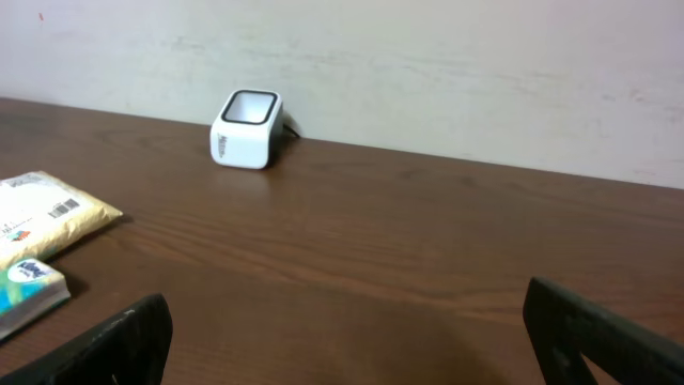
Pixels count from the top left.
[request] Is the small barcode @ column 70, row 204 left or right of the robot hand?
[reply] left
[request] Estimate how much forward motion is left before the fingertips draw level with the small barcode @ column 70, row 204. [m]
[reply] 0.24 m from the fingertips.
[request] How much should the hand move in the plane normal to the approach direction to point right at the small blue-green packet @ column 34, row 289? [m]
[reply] Go 0.24 m to the left and 0.11 m down.
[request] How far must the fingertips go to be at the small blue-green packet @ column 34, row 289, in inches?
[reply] My estimate: 12 in.
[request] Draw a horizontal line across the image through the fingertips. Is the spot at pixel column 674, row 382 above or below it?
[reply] The spot at pixel column 674, row 382 appears below the fingertips in the image.
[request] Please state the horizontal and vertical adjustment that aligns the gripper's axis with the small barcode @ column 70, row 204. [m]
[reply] Aligning the claw with the small barcode @ column 70, row 204 in the gripper frame takes 0.27 m to the left and 0.09 m down.
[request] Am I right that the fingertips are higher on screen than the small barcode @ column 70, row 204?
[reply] No.
